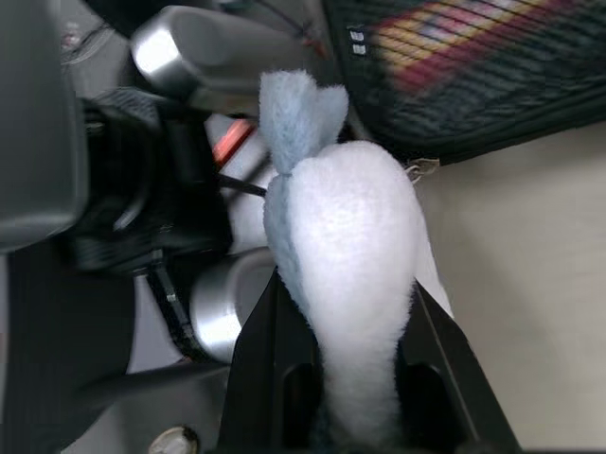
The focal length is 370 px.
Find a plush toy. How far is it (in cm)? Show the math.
Location: (347, 255)
Edges: (291, 70), (395, 376)
Apparent size = sqrt((395 - 291)^2 + (376 - 70)^2) = 323 px
Actual size: about 5.9 cm
Distance = focal length * actual size / apparent size = 370 * 5.9 / 323 = 6.8 cm
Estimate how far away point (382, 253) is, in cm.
6.3
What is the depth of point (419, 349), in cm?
6.3
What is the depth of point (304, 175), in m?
0.07
